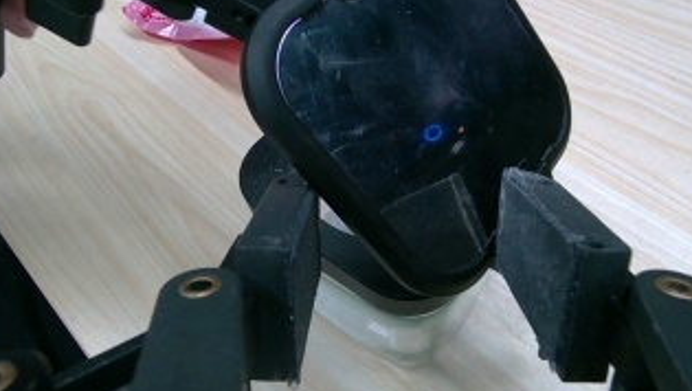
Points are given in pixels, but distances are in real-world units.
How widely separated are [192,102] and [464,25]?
18.9 centimetres

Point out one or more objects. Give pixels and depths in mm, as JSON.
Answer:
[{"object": "raised lid", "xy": [416, 99], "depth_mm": 128}]

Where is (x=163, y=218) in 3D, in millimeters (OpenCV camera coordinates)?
(-88, 11, 236)

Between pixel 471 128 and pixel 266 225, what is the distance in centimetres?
7.7

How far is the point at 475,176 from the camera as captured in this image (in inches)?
4.98

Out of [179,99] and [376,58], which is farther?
[179,99]

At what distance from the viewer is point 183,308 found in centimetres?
6.5

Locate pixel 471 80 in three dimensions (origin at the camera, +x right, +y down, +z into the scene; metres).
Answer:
(0.036, -0.033, 0.134)

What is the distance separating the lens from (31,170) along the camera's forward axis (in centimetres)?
26.2

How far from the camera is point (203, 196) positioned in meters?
0.241

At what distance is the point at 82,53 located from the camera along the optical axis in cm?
30.9

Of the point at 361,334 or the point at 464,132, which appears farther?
the point at 361,334

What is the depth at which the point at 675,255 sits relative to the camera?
199 millimetres

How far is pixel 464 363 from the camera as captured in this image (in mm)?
186

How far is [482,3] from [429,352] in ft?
0.429

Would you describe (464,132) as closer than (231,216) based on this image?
Yes

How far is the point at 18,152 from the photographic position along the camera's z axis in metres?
0.269

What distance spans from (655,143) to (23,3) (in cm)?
27.3
